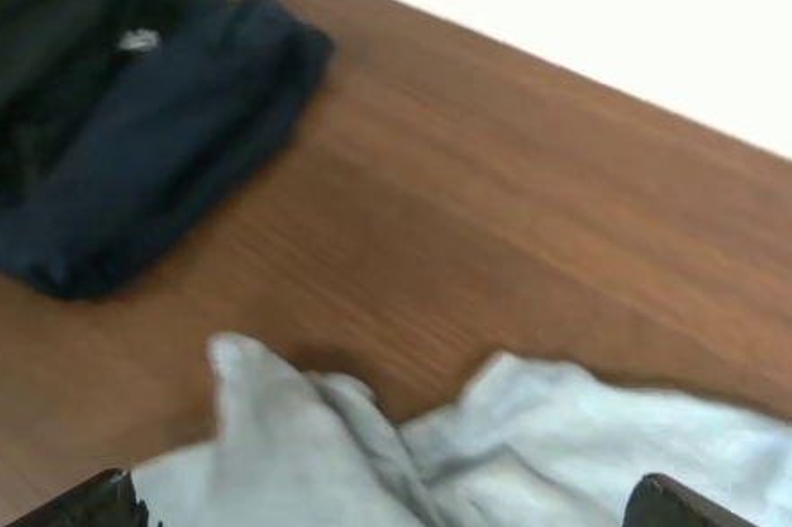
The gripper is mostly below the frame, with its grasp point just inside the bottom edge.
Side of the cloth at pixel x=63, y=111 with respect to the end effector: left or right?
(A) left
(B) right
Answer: (A)
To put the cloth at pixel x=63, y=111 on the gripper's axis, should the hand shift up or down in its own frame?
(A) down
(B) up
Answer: (B)
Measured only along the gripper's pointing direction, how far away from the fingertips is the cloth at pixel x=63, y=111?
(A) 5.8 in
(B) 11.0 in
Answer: (B)
